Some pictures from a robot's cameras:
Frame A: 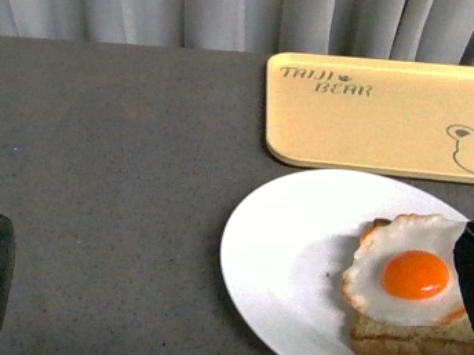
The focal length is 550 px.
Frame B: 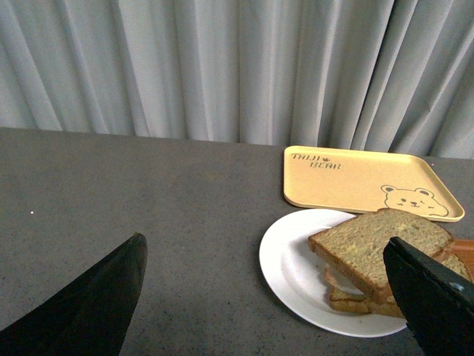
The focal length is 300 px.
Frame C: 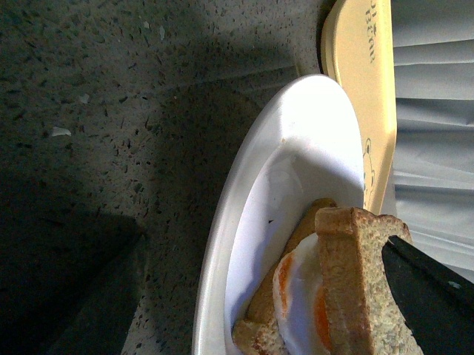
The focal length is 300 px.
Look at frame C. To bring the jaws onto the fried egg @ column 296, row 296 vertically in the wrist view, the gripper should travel 5.7 cm down.
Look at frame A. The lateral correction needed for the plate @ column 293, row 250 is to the right.
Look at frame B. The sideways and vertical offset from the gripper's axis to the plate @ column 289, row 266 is 6.3 cm right and 22.6 cm down.
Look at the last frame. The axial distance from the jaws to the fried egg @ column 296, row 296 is 2.4 cm.
